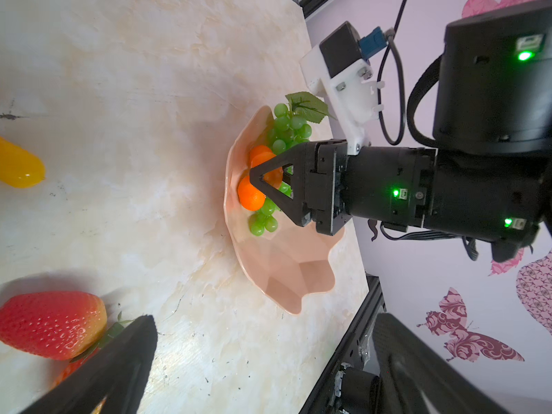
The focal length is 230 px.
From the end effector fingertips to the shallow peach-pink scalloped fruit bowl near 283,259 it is 25.3 centimeters.
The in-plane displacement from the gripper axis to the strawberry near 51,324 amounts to 13.5 centimeters left and 4.6 centimeters down.
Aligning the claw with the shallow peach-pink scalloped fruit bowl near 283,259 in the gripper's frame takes 3.3 centimeters right and 14.3 centimeters down.
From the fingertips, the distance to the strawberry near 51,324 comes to 14.7 centimeters.
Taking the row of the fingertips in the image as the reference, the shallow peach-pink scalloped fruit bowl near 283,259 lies above it.
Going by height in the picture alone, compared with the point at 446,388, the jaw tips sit higher.
